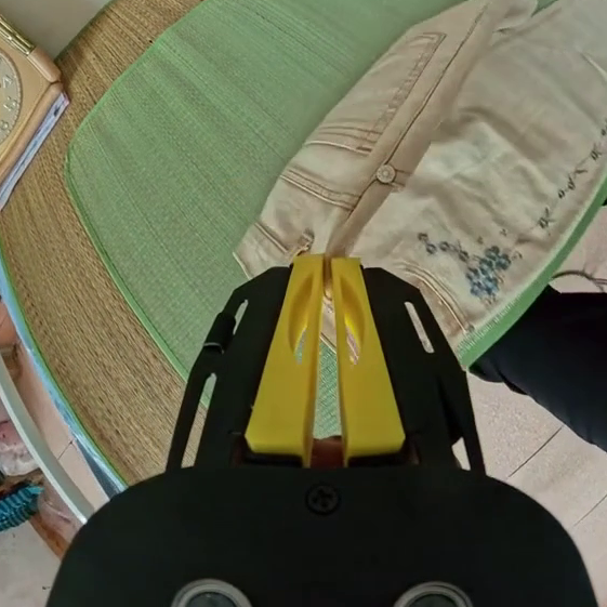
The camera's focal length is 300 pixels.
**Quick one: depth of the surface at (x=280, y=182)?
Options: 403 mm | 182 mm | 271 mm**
403 mm

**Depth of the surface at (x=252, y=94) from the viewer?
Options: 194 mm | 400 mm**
400 mm

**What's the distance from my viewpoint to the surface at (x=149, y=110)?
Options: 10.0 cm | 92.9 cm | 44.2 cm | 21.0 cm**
44.2 cm

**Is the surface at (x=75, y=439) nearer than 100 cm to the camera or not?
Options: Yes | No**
Yes

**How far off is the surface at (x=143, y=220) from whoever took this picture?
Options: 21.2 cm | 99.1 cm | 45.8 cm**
45.8 cm

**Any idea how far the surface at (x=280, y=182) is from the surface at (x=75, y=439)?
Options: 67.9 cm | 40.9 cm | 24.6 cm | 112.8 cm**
67.9 cm

